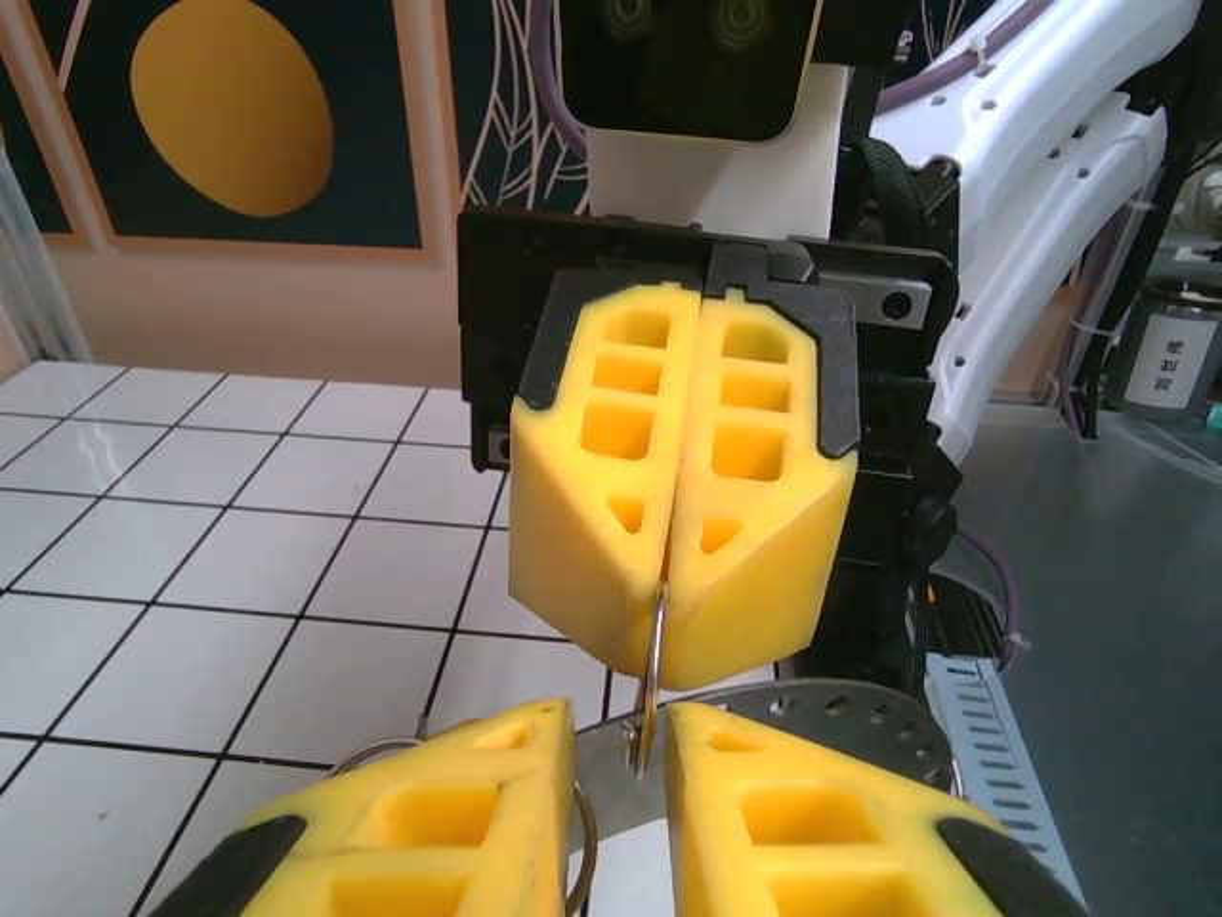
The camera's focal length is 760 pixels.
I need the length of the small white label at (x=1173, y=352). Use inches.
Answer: about 3.1 in
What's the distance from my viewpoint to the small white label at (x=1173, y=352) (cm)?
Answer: about 64.4 cm
